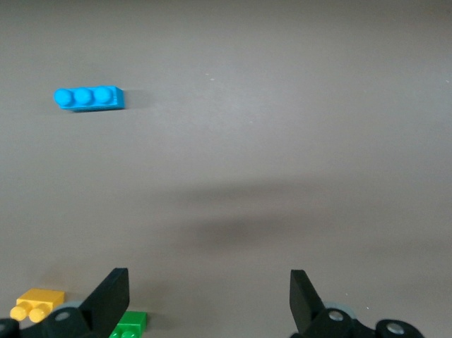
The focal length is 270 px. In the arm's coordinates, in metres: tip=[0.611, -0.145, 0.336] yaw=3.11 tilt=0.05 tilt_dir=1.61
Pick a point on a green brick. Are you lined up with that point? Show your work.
Green brick: pixel (130, 324)
Spot straight below the gripper: (222, 180)
Error right in the picture ≈ -0.173 m
Error up in the picture ≈ -0.259 m
Picture right, in the arm's axes = (cos(yaw), sin(yaw)) = (cos(3.11), sin(3.11)) = (-1.000, 0.032)
Picture up, in the arm's axes = (-sin(yaw), cos(yaw)) = (-0.032, -1.000)
Move = error right × picture right + error up × picture up = -0.173 × (-1.000, 0.032) + (-0.259) × (-0.032, -1.000) = (0.181, 0.253) m
Goal = tip + move = (0.611, -0.145) + (0.181, 0.253) = (0.792, 0.108) m
Distance to move = √(0.181² + 0.253²) = 0.311 m
Lined up (within 0.02 m)? 0.311 ≥ 0.02, so no
